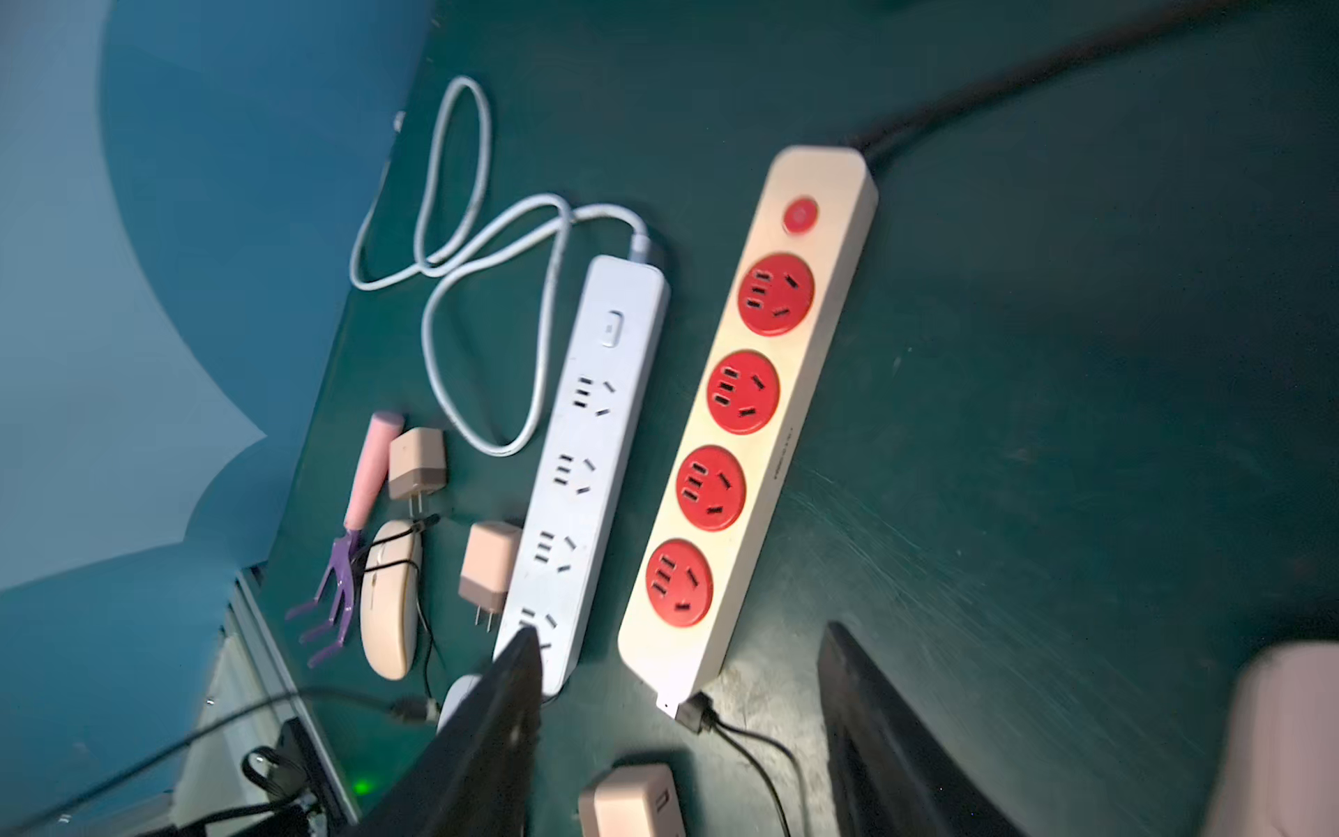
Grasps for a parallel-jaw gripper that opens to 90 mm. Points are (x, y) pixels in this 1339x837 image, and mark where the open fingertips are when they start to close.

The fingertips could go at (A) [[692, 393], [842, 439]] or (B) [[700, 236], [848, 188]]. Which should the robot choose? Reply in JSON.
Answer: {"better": "A", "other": "finger_hits_object"}

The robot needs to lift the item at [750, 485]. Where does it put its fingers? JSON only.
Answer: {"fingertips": [[688, 403], [828, 478]]}

